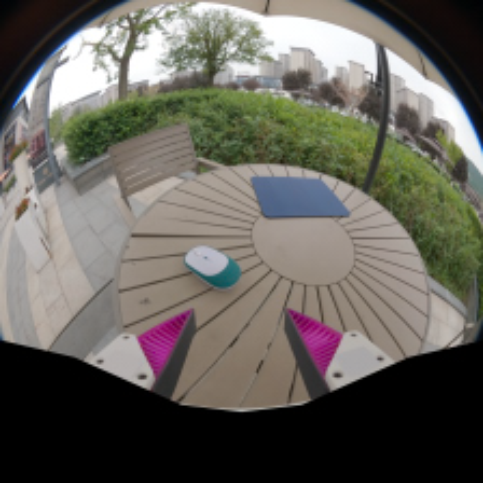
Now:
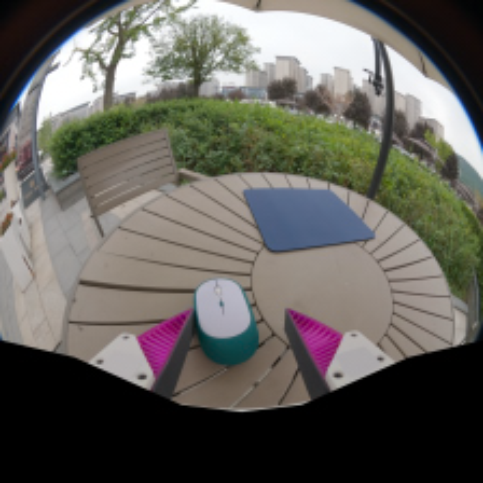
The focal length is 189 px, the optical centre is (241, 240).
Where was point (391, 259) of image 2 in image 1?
[362, 233]
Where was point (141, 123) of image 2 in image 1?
[157, 113]
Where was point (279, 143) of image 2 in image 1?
[289, 135]
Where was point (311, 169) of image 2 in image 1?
[318, 160]
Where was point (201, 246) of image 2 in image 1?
[220, 213]
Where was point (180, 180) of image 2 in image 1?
[198, 167]
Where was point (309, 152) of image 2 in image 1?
[317, 145]
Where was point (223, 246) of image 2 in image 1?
[234, 213]
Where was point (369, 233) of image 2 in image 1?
[345, 212]
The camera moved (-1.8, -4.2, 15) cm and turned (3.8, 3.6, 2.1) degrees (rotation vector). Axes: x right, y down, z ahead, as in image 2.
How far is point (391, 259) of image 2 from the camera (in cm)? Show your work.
Same point in image 1: (362, 233)
Lens distortion: too large to triangulate
Depth ≈ 28.4 cm
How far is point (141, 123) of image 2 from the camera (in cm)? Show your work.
Same point in image 1: (157, 113)
Lens distortion: too large to triangulate
Depth ≈ 237.5 cm
